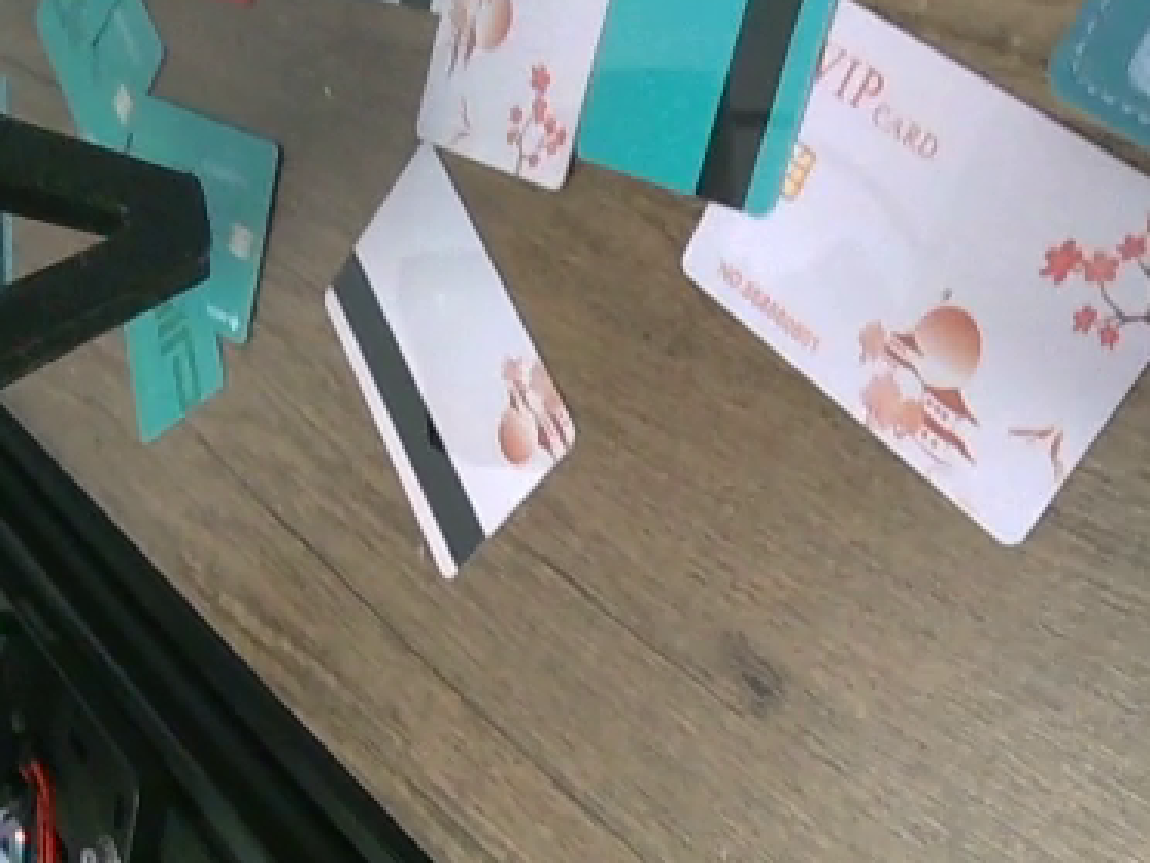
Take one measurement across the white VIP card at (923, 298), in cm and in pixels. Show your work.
Real span ~ 5.3 cm
Edges: (851, 412), (1041, 115)
Apparent span = sqrt((1041 - 851)**2 + (412 - 115)**2) = 353 px
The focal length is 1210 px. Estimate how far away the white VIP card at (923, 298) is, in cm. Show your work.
Distance from the camera = focal length * real span / apparent span = 1210 * 5.3 / 353 = 18.2 cm
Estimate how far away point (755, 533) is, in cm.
21.5
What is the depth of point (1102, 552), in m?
0.173
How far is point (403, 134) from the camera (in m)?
0.278
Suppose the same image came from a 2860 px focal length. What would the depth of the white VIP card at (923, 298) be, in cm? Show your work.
Distance from the camera = focal length * real span / apparent span = 2860 * 5.3 / 353 = 42.9 cm
